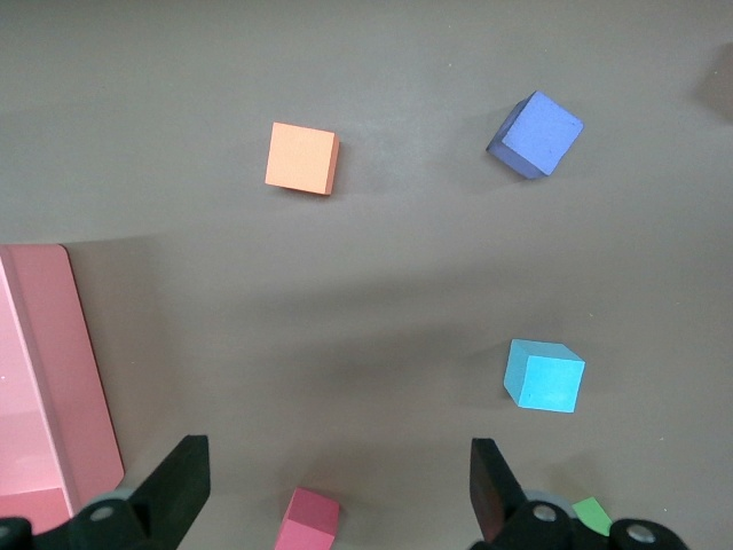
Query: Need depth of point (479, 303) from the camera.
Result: 51.4 cm
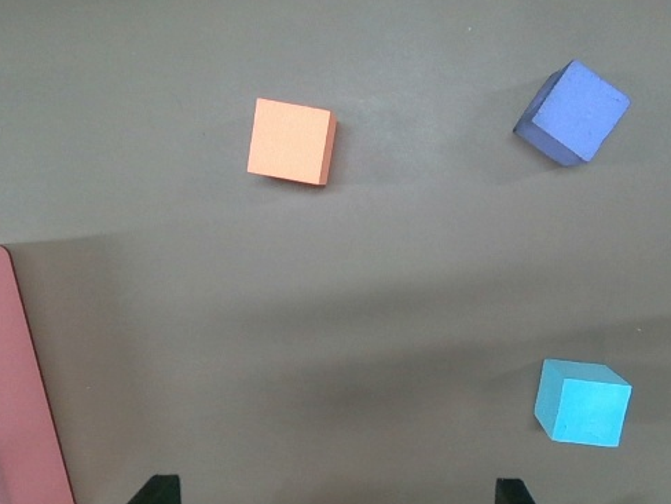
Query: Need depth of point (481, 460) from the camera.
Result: 51.7 cm
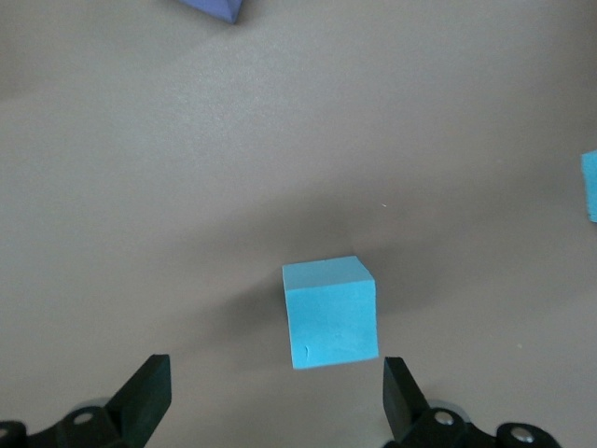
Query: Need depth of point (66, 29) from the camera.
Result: 25.1 cm
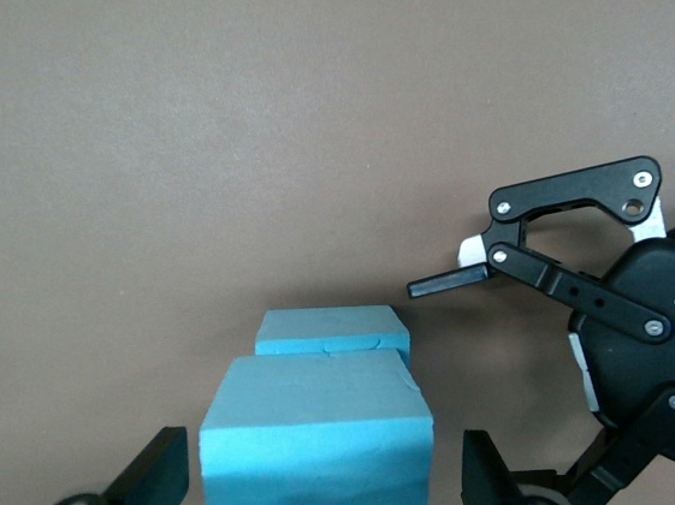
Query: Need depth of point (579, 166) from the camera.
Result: 23.5 cm
